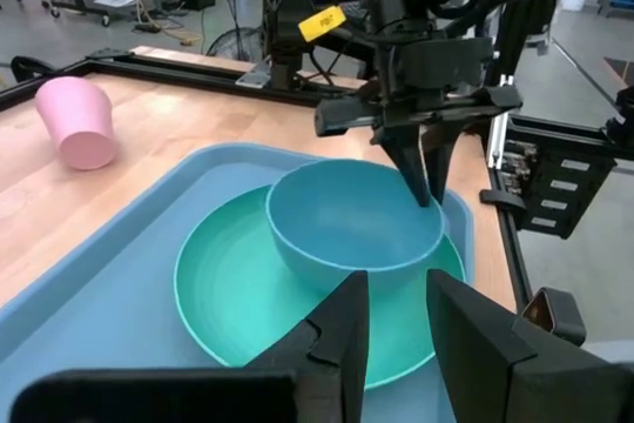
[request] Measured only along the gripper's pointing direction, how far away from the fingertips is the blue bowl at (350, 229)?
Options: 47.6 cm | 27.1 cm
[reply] 27.1 cm
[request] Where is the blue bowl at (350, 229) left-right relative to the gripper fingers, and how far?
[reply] 2.0 cm left
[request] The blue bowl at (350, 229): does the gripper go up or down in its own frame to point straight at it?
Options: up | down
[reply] down
